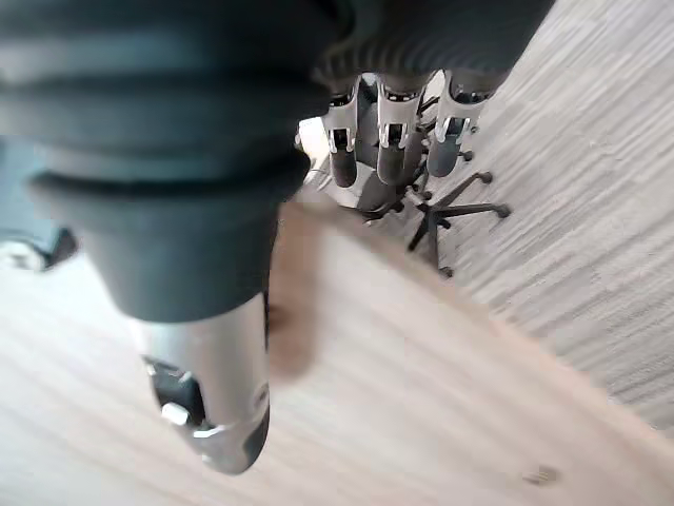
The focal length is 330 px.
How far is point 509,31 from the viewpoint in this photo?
2.58 inches

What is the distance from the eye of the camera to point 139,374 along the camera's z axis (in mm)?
135

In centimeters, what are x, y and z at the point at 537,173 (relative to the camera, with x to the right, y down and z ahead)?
(62.8, -27.7, 96.8)

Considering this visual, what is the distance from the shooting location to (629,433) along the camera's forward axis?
0.442 feet

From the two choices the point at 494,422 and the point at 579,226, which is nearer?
the point at 494,422

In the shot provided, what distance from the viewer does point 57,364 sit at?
13.4cm

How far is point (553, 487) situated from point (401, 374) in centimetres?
10.5

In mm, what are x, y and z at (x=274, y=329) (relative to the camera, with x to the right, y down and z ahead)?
(-16, 21, 117)

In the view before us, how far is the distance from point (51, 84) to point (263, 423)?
0.275ft

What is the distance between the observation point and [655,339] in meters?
0.76

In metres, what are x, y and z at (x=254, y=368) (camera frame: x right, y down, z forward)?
(-0.016, 0.024, 0.081)

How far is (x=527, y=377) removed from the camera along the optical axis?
12.1 centimetres

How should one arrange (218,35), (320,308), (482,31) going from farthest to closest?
1. (320,308)
2. (482,31)
3. (218,35)

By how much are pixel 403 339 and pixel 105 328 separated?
0.11 m

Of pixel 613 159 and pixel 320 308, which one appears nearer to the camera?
pixel 320 308

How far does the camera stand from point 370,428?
0.14m

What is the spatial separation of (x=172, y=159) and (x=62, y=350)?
12.4 centimetres

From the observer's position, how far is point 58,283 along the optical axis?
113mm

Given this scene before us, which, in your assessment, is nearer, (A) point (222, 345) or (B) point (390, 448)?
(A) point (222, 345)

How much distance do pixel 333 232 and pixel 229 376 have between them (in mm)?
47

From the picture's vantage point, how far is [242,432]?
0.09 m

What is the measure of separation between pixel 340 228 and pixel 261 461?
0.13 meters

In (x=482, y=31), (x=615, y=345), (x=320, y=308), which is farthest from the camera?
(x=615, y=345)
